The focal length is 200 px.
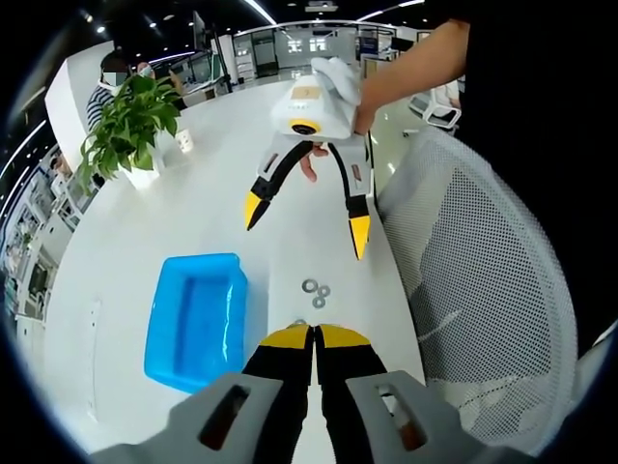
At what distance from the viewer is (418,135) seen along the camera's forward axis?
242 millimetres

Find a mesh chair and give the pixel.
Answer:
[483,290]

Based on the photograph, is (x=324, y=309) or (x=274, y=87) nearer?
(x=324, y=309)

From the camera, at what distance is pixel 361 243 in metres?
0.21

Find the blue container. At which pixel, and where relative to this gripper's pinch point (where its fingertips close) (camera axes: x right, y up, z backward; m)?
(197, 314), offset (-0.161, -0.054, -0.113)

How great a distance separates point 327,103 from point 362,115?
0.08 metres

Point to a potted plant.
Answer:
(130, 116)

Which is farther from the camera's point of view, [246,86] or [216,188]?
[246,86]

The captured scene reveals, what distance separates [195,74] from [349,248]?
21.108 feet

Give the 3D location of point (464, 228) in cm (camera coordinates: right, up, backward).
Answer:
(18.0, 0.4, -19.2)

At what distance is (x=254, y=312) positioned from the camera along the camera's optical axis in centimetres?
23.3

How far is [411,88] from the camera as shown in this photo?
195 millimetres

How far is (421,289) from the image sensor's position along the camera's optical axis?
0.24 metres

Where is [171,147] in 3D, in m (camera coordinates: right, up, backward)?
(-0.584, 0.349, -0.638)

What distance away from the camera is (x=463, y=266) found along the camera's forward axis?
0.19 meters

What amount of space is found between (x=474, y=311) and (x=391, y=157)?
71.40 inches

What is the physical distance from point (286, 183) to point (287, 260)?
0.567 feet

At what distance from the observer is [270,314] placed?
0.757 feet

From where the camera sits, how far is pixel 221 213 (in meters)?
0.35

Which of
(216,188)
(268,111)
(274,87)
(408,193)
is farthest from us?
(274,87)
